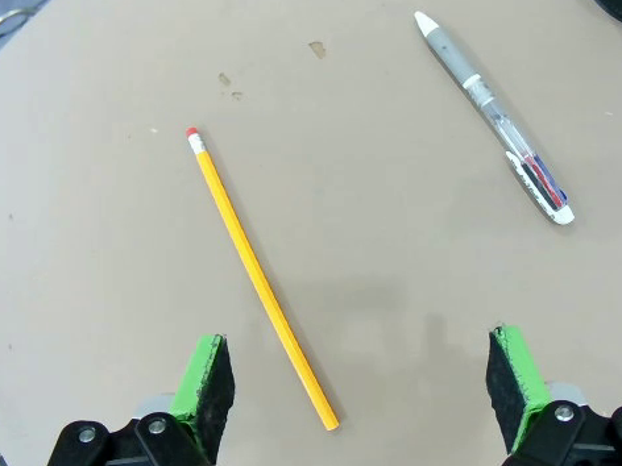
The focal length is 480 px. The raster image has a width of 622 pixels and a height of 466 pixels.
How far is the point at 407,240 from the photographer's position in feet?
0.802

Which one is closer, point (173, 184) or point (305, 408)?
point (305, 408)

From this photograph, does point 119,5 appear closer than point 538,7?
No

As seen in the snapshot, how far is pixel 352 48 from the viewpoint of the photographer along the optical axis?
0.258m

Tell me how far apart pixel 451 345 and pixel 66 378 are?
0.246 metres

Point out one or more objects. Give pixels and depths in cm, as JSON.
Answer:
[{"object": "pencil", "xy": [258, 278], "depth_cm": 25.5}, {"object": "white-silver pen", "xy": [496, 119], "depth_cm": 23.4}]

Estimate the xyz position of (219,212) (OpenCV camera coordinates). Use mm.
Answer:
(-52, -11, 268)

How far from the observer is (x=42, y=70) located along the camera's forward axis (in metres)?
0.307

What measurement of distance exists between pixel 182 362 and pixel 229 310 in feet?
0.147

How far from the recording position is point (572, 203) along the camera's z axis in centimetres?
22.6

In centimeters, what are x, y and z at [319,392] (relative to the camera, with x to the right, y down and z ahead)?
(0.4, 8.5, 24.4)

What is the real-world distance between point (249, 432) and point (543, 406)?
19.8cm

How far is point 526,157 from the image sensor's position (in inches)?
8.98

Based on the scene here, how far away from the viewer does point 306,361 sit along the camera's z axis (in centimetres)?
24.9

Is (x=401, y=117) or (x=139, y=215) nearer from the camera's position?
(x=401, y=117)

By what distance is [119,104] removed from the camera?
11.35 inches

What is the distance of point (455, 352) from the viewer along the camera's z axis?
235 mm

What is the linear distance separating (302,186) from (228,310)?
0.080 meters
